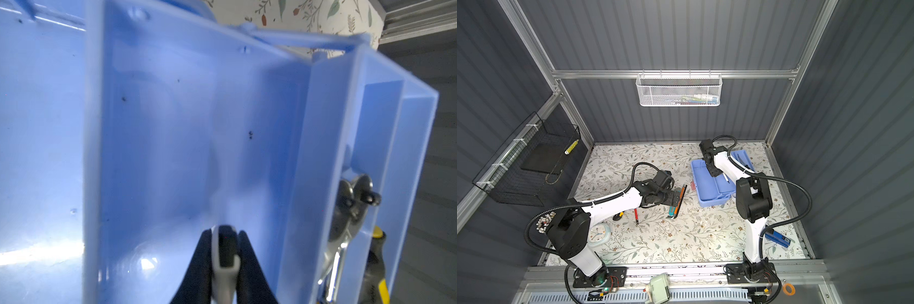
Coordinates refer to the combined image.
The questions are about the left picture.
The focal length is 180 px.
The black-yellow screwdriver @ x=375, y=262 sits 131 millimeters from the camera.
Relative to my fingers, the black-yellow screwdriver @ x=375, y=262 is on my right.
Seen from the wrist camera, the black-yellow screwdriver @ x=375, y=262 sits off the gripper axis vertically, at 47 millimeters down.
